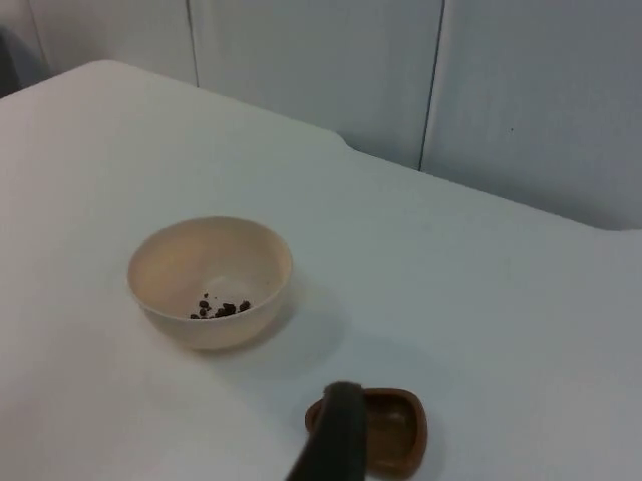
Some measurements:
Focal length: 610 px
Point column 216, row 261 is 1 inch above the work surface.
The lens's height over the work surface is 17 inches.
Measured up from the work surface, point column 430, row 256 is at 0 inches.
